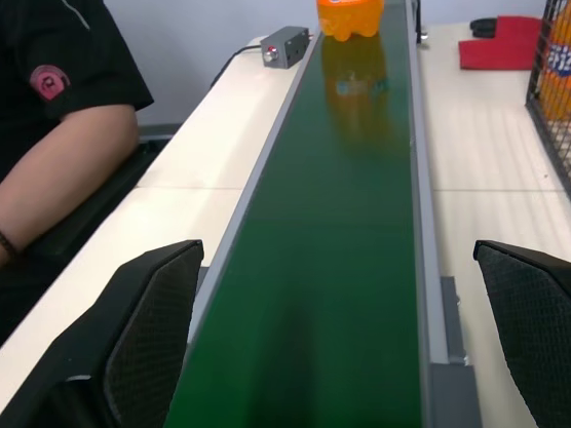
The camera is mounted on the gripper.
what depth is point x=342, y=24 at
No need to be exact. about 38 cm
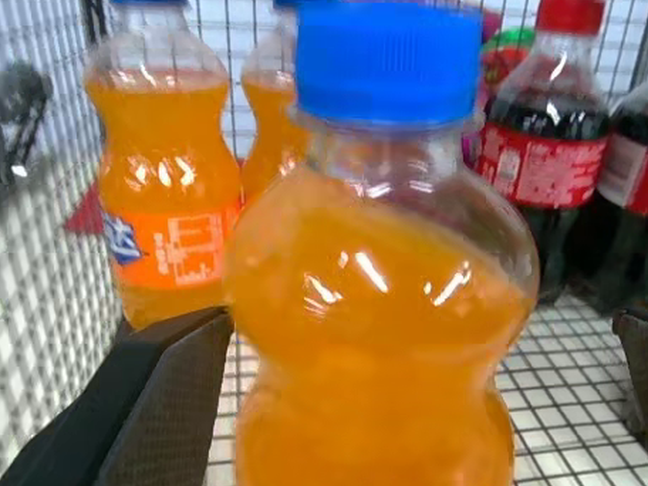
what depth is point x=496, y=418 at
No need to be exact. about 12 cm
